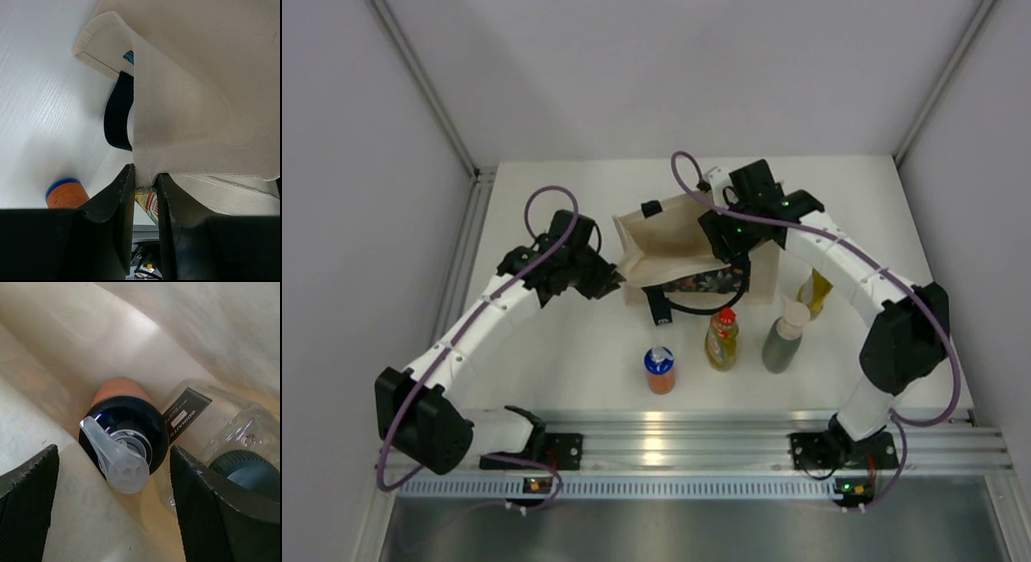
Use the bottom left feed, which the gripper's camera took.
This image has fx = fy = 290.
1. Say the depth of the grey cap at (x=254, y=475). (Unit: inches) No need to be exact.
~5 inches
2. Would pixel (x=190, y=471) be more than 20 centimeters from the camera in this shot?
no
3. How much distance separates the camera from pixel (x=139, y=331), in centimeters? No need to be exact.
~28 centimeters
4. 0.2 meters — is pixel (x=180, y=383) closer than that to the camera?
no
